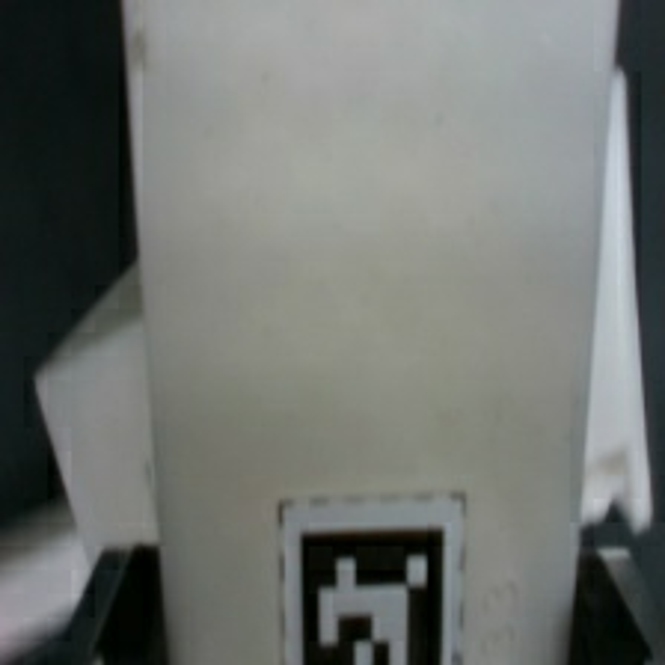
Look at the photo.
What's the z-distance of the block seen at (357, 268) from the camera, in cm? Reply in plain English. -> It's about 6.6 cm away.
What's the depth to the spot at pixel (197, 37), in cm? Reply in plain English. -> It's about 6.2 cm away.
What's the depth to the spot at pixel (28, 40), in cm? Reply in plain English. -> Somewhere near 21.2 cm.
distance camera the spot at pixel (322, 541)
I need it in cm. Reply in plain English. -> Close to 7.1 cm.
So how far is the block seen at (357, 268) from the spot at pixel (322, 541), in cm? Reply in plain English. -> Roughly 2.4 cm.
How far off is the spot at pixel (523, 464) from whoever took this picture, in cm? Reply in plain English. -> I'd say 7.1 cm.
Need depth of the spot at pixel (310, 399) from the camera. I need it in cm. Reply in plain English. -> Around 6.9 cm.
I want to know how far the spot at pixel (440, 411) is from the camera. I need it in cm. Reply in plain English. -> The depth is 6.9 cm.
